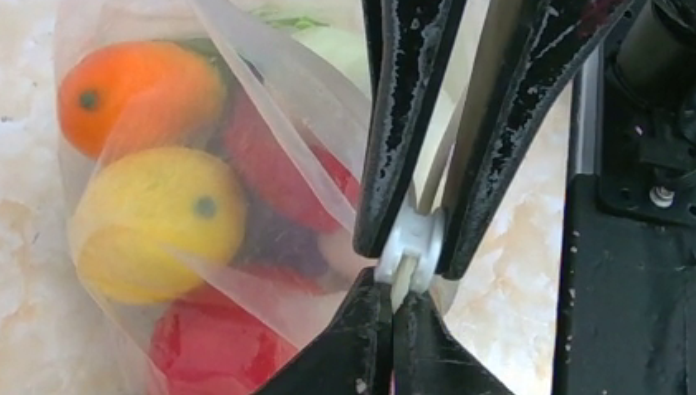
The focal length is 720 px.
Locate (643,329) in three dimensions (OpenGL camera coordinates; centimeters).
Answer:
(15.2, -6.8, -35.7)

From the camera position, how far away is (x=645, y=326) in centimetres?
35.8

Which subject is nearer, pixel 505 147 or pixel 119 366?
pixel 505 147

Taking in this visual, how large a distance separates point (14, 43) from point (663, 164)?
0.372 metres

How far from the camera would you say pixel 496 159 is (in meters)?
0.109

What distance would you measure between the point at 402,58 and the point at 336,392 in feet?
0.155

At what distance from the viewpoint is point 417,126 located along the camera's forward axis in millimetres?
109

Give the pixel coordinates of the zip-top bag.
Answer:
[174, 4]

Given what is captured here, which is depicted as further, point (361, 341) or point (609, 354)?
point (609, 354)

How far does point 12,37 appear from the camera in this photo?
1.354ft

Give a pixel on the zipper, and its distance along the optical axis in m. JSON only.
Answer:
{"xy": [409, 255], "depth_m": 0.122}

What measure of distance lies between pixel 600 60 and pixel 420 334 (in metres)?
0.379

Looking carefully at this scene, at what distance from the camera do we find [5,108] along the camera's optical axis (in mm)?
389

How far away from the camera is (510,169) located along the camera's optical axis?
111 mm

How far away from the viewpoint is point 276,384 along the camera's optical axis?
0.089 metres

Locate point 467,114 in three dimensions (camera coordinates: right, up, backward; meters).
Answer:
(0.019, 0.013, -0.114)

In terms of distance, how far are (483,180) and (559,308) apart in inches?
10.85

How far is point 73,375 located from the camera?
325 mm
